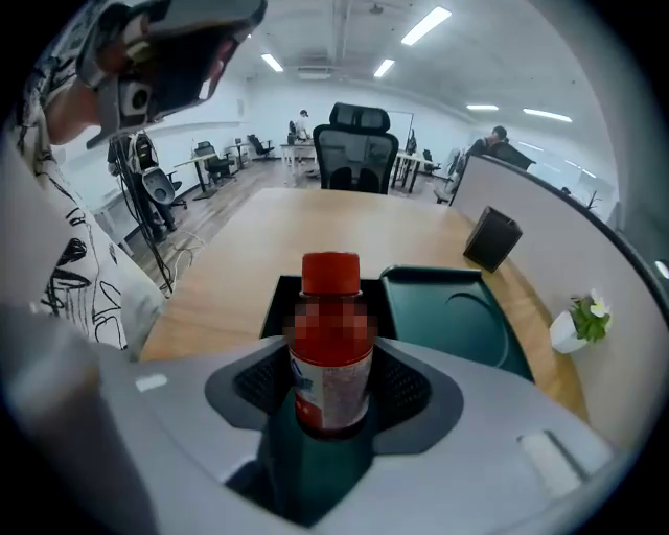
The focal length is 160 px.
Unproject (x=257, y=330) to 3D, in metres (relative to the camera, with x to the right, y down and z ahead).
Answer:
(-0.092, 0.083, 0.171)

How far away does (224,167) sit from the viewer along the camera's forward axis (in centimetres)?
249.3

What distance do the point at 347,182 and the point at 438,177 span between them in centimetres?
641.7

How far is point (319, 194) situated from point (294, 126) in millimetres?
4161

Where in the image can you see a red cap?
(330,275)

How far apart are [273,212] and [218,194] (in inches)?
117.75

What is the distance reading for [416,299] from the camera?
0.14 metres

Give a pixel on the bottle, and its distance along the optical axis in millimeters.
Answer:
[330, 366], 68 millimeters

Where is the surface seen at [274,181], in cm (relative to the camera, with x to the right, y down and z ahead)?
(-123.6, -166.4, 294.9)

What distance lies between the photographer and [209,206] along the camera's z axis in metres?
2.04

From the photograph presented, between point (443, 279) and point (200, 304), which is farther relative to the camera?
point (200, 304)

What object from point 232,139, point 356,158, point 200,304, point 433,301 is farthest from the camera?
point 232,139

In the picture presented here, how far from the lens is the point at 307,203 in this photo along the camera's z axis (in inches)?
17.09

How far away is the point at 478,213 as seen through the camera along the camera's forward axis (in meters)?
0.46

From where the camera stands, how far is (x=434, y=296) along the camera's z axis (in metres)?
0.14

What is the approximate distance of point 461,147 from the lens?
4.22 m

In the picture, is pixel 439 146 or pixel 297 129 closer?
pixel 297 129

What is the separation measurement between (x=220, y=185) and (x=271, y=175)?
1175 mm

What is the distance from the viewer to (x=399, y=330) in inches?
4.66
